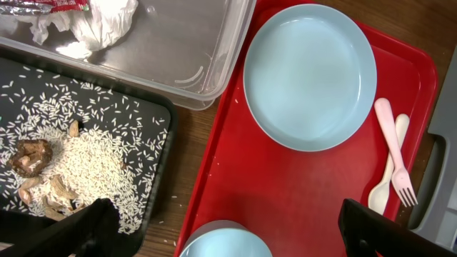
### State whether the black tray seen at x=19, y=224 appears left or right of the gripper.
left

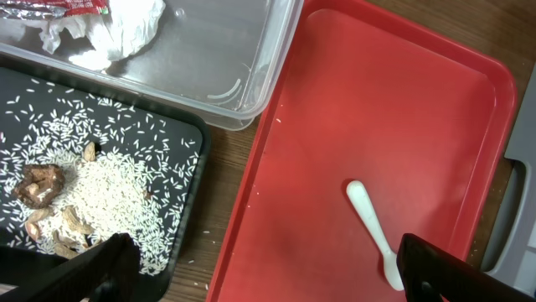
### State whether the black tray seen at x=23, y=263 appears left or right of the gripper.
left

